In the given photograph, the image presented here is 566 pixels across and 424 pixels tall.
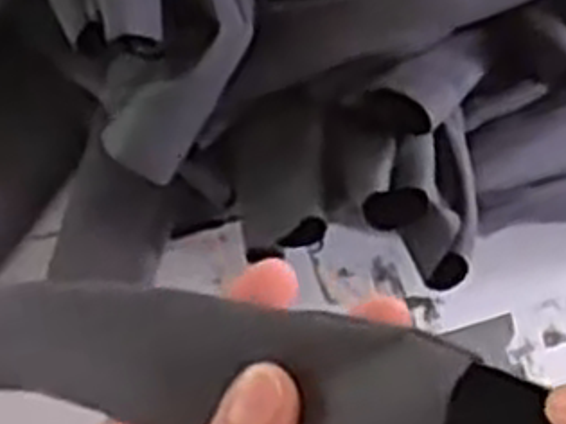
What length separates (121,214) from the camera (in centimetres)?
46.5

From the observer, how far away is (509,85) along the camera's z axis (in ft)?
1.494

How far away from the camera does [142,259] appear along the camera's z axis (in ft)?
1.505

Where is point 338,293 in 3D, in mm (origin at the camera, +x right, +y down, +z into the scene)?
(20, 30, 471)

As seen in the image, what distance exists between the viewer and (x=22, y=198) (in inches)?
19.32

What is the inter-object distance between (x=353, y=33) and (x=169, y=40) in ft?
0.199

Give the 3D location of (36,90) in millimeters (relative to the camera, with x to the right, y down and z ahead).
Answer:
(-92, -46, 505)

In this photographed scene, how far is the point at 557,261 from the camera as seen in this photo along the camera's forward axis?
0.473m

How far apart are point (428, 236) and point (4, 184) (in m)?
0.166

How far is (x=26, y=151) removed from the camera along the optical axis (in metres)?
0.496

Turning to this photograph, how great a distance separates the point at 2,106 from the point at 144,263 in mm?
91

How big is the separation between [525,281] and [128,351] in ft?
0.583

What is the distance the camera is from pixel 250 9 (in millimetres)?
440

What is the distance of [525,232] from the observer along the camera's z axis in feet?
1.571

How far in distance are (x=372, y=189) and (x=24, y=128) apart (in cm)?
15.1

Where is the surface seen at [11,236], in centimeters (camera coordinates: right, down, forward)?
(-9.8, 0.9, 48.4)

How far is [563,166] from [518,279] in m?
0.044

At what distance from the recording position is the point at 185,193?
0.479m
